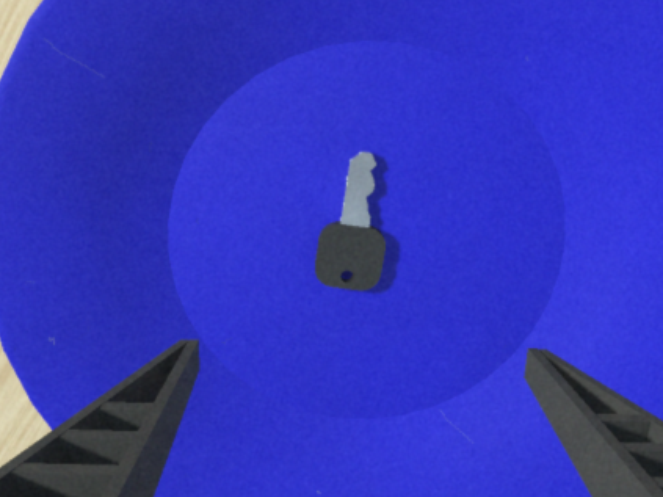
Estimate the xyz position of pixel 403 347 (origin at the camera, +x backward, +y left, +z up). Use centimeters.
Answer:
(-19.3, -2.3, -3.1)

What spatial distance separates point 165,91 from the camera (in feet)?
0.526

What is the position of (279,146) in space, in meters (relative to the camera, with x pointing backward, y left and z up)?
(-0.171, 0.015, 0.029)

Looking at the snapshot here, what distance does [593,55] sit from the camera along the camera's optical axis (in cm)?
15.7

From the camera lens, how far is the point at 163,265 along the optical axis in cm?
18.1

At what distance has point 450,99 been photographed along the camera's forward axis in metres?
0.168

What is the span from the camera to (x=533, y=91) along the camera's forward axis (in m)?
0.166

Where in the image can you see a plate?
[489, 199]

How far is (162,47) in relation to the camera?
6.04 inches

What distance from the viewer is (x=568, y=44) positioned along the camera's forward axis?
0.157 m

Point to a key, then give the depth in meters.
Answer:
(351, 235), 0.177 meters

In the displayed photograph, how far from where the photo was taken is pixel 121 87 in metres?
0.155
